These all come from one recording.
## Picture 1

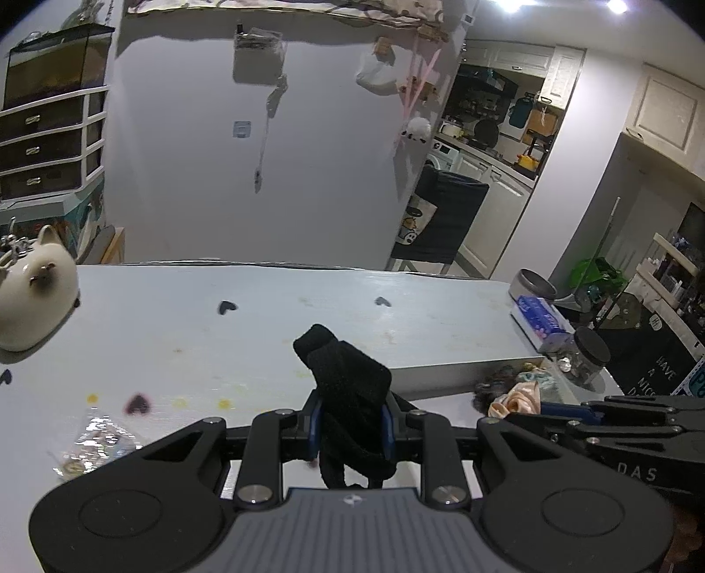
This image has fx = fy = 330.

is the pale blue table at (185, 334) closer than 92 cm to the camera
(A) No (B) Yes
B

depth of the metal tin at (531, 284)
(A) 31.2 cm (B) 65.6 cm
B

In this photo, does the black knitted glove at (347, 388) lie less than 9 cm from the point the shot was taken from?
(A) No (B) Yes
A

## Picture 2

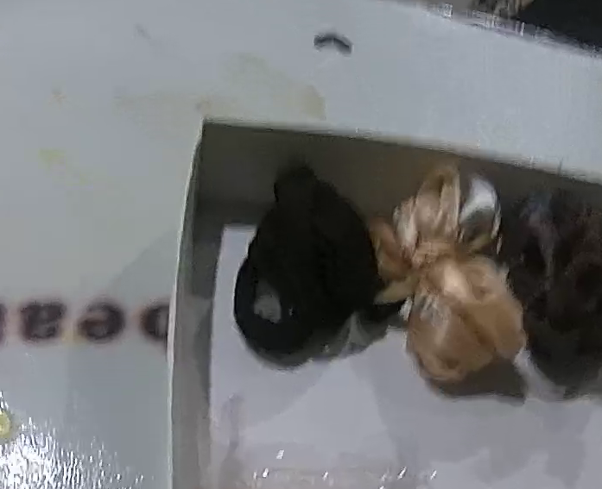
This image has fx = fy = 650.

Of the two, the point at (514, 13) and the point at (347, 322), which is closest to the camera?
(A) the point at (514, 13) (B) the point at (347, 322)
B

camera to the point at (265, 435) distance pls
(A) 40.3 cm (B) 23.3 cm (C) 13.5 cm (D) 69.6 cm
B

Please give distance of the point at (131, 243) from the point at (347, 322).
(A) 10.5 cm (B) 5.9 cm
A

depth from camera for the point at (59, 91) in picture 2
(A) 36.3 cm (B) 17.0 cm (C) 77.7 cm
A

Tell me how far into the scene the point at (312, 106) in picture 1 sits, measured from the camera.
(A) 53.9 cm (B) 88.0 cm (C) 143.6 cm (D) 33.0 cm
B

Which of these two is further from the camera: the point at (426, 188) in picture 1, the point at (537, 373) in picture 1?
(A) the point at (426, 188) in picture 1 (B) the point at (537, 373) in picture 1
A

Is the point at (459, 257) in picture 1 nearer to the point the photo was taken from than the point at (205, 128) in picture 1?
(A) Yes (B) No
B

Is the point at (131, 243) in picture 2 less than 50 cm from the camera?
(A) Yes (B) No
A

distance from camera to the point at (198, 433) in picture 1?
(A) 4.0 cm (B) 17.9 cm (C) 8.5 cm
C

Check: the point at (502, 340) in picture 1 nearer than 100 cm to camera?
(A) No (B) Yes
B

